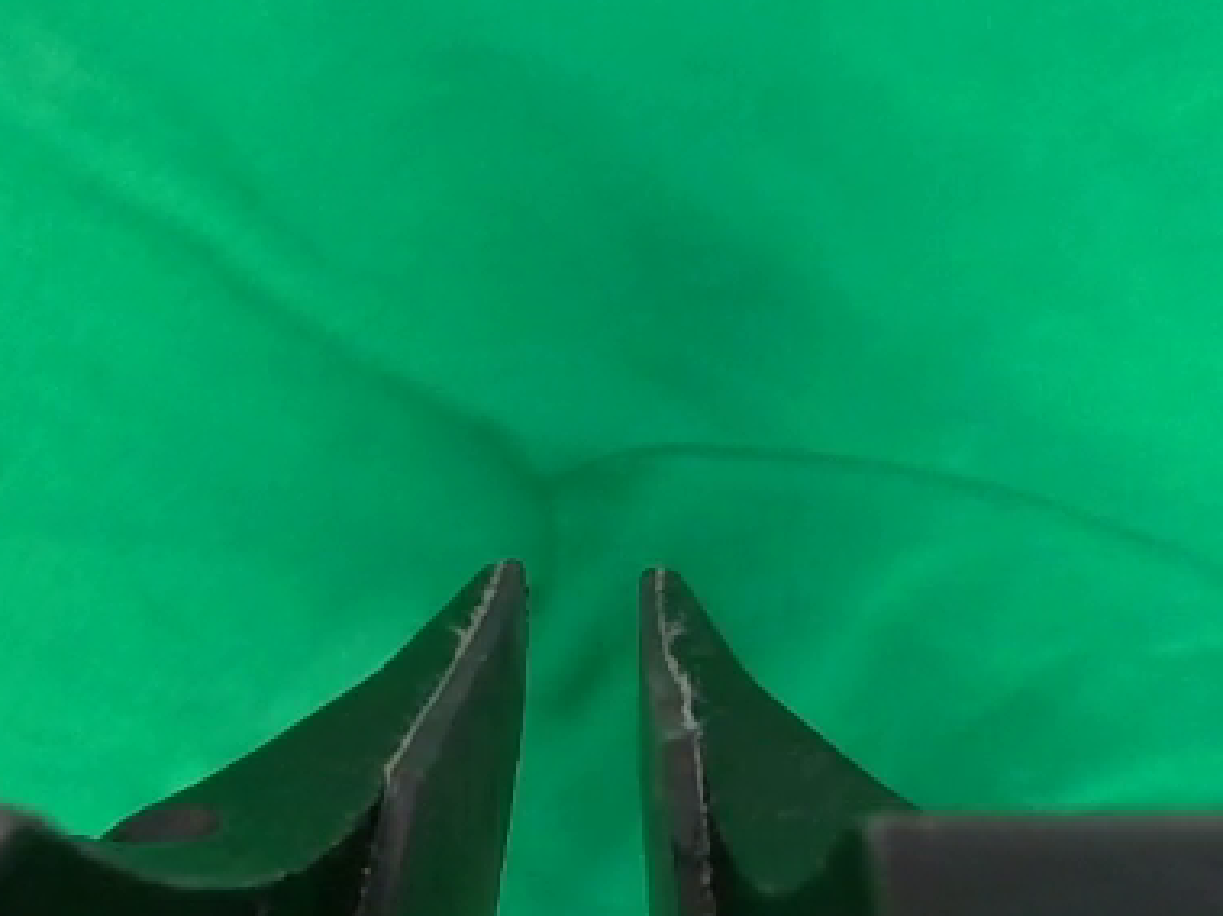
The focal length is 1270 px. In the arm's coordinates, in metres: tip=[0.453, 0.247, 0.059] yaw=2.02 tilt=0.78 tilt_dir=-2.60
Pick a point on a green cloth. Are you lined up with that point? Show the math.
Green cloth: at (246, 153)
Where the gripper would land if it went straight down: (611, 544)
Error right in the picture ≈ -0.052 m
Error up in the picture ≈ 0.057 m
Picture right, in the arm's axes = (cos(yaw), sin(yaw)) = (cos(2.02), sin(2.02)) = (-0.434, 0.901)
Picture up, in the arm's axes = (-sin(yaw), cos(yaw)) = (-0.901, -0.434)
Move = error right × picture right + error up × picture up = -0.052 × (-0.434, 0.901) + 0.057 × (-0.901, -0.434) = (-0.029, -0.072) m
Goal = tip + move = (0.453, 0.247) + (-0.029, -0.072) = (0.424, 0.175) m
Distance to move = √((-0.029)² + (-0.072)²) = 0.078 m
Lined up (within 0.02 m)? 0.078 ≥ 0.02, so no
